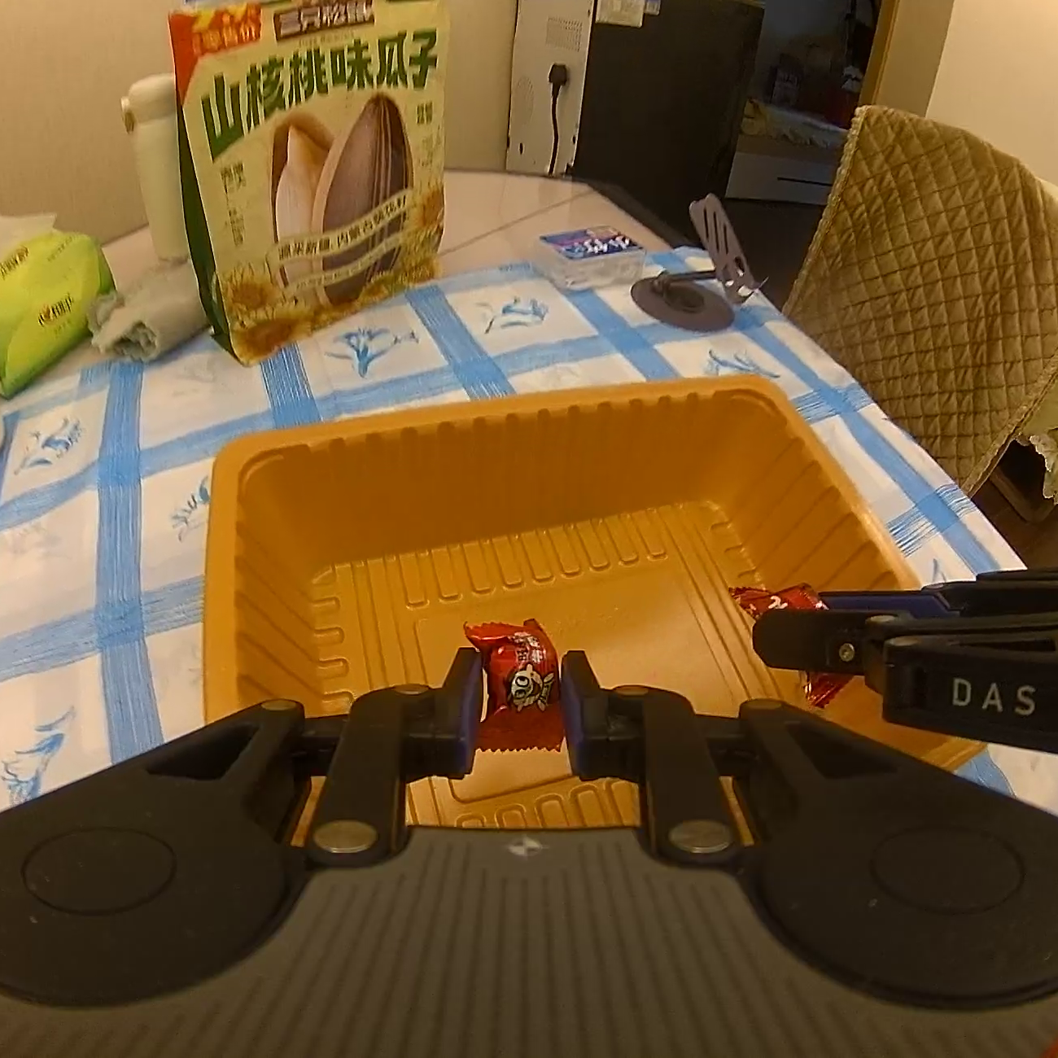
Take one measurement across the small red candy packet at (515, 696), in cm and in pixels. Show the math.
Physical span ≈ 3.1 cm
Edge pixels: (509, 624), (520, 749)
Span in pixels = sqrt((520 - 509)^2 + (749 - 624)^2) = 125 px
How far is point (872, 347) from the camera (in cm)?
74.2
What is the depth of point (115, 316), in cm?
37.0
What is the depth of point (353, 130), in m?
0.32
